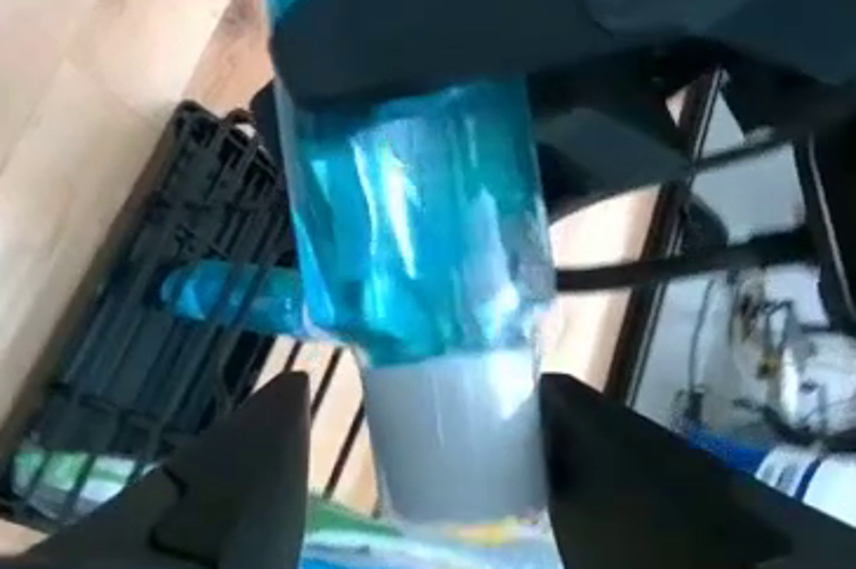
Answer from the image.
Query: Lining up with the blue bottle located at (x=422, y=226) — what's the left/right and up/down move for the gripper?
A: 0.2 centimetres left and 2.8 centimetres down
B: 0.2 centimetres left and 2.8 centimetres up
Result: B: 0.2 centimetres left and 2.8 centimetres up
Query: Tell the distance of the fingers tips to the white cap located at (x=452, y=403). Report lengths in centimeters.
Result: 1.5 centimetres.
Query: Looking at this photo, what's the depth of the blue bottle located at (x=422, y=226)?
A: 6.3 centimetres
B: 9.5 centimetres
Result: B: 9.5 centimetres
